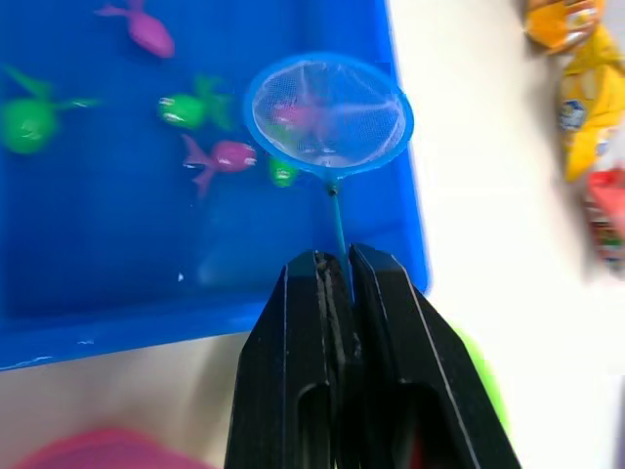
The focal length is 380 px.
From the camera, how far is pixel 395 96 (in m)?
0.180

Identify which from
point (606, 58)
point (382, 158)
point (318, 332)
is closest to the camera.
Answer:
point (318, 332)

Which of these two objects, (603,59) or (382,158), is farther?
(603,59)

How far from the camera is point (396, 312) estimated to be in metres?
0.065

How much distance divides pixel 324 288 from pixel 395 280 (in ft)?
0.044

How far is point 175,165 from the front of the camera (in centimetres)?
20.1

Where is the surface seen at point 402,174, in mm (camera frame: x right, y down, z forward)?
(49, -31, 211)

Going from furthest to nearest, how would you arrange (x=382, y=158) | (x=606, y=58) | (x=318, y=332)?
(x=606, y=58)
(x=382, y=158)
(x=318, y=332)

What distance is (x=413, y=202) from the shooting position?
0.680 ft

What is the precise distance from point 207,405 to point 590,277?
1.479 ft

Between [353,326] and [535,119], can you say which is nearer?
[353,326]

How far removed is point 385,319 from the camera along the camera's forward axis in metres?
0.064

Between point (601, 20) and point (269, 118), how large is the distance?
1.643 feet

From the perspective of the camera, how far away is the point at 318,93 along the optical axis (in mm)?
175

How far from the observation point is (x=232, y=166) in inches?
8.30

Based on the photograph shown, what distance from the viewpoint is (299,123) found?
0.169 metres

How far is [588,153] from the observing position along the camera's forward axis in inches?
16.78

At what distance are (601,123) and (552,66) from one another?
0.362ft

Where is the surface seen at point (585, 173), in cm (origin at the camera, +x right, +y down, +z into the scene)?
(32.7, -6.9, 45.4)

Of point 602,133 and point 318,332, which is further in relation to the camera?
point 602,133

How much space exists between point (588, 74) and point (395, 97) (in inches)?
15.12

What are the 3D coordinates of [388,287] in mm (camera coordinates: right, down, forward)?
(14, 10, 70)

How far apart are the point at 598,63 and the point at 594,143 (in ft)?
0.291
